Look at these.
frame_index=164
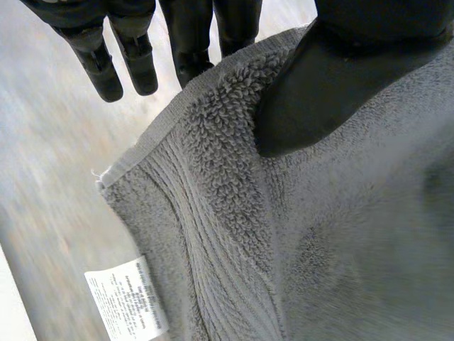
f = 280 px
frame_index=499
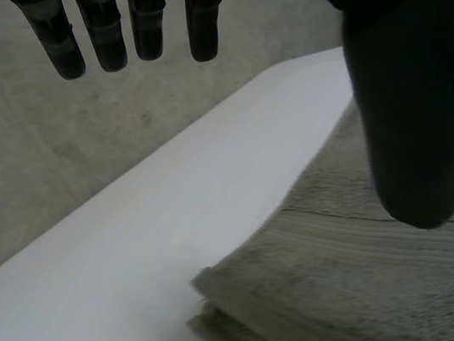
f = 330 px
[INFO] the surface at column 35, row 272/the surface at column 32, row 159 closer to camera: The surface at column 35, row 272.
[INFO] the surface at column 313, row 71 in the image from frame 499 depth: 823 mm.
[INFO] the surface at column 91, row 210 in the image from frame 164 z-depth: 616 mm.
